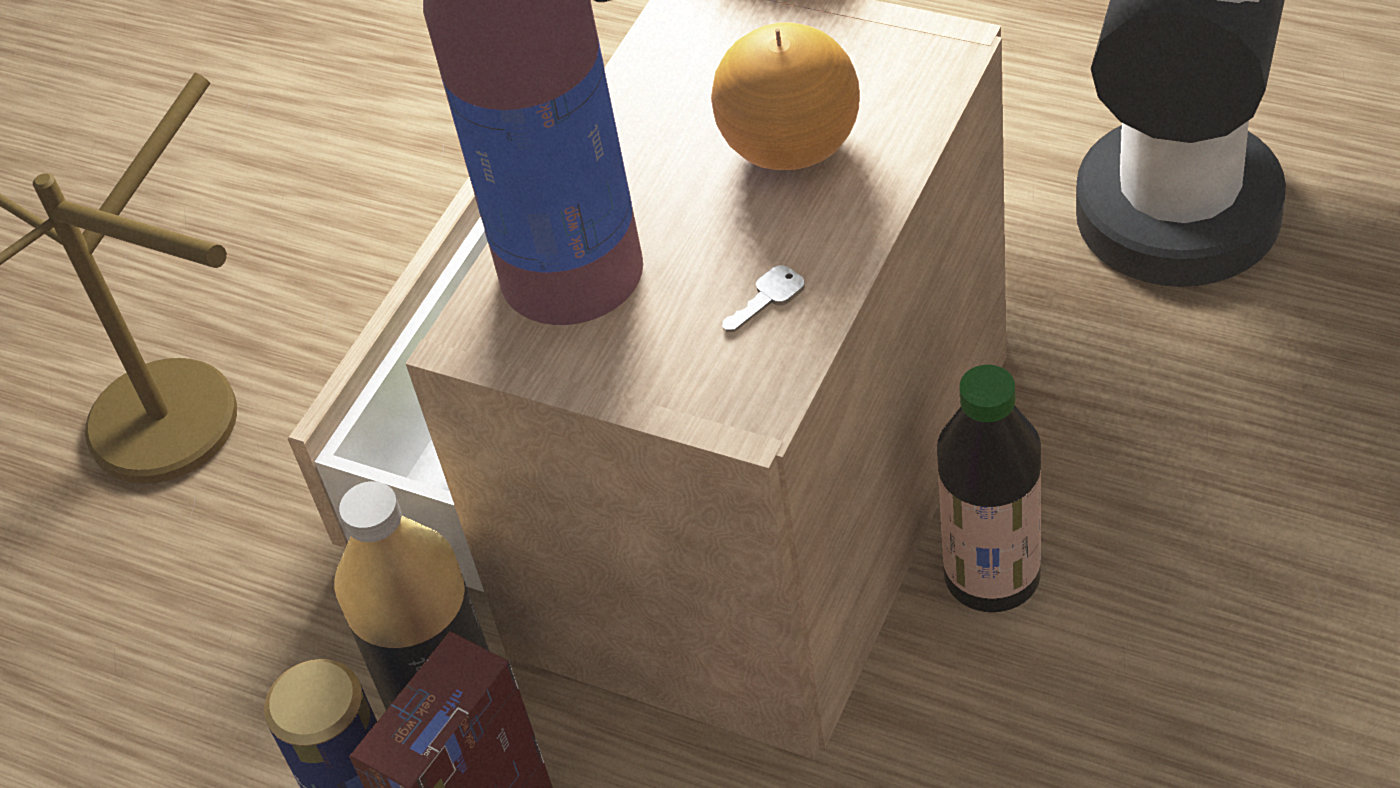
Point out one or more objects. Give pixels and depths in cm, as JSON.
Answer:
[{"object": "bottle", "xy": [990, 495], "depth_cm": 120.2}]

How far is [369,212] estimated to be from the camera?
5.159ft

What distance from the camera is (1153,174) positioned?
1.402 m

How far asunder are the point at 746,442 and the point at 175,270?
2.169 feet

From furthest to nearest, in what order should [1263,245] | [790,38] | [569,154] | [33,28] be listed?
[33,28] → [1263,245] → [790,38] → [569,154]

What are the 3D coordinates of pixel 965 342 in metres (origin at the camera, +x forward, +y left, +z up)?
(1.306, -0.160, 0.031)

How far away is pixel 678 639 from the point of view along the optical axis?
120.3 centimetres

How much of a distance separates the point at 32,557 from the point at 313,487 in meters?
0.226

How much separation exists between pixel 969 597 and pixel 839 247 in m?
0.274

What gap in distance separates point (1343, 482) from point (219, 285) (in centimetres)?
77.8

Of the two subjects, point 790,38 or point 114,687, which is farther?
point 114,687

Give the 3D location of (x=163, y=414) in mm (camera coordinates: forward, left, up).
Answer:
(1449, 359, -14)

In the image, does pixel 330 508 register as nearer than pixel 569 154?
No

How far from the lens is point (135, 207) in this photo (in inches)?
63.20

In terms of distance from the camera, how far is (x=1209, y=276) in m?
1.424

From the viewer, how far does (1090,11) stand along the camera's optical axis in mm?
1618

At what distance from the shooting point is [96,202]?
1.614m

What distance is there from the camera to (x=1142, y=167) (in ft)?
4.610
